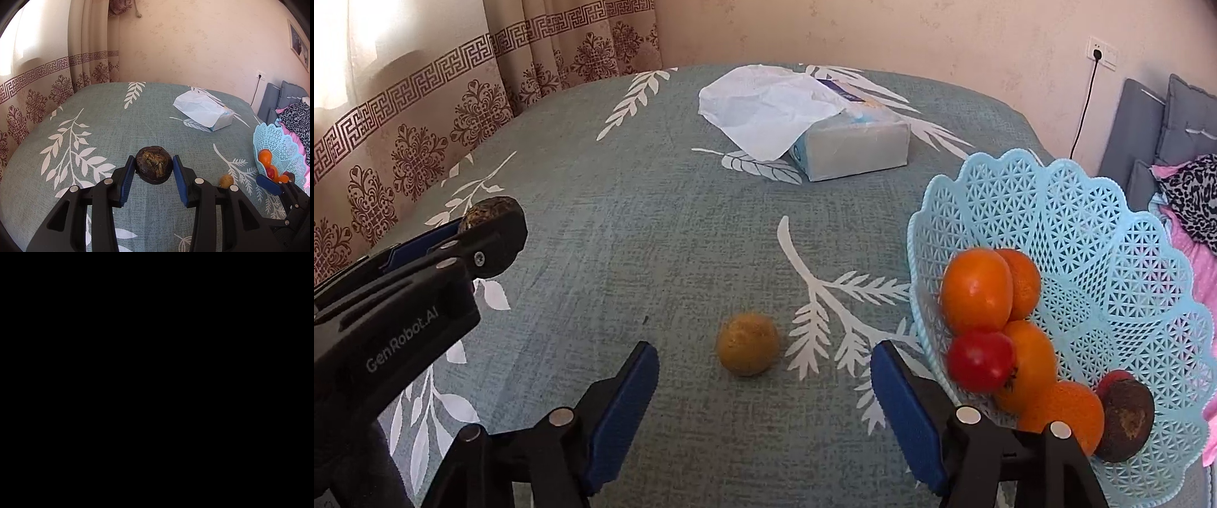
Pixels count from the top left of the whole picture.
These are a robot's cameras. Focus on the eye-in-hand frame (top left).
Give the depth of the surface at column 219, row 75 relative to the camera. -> Approx. 0.944 m
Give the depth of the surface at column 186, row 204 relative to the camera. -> Approx. 0.063 m
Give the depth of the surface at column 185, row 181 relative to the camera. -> Approx. 0.076 m
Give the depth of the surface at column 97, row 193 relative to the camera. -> Approx. 0.060 m
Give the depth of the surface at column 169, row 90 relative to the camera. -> Approx. 0.410 m
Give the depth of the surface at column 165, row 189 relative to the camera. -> Approx. 0.163 m
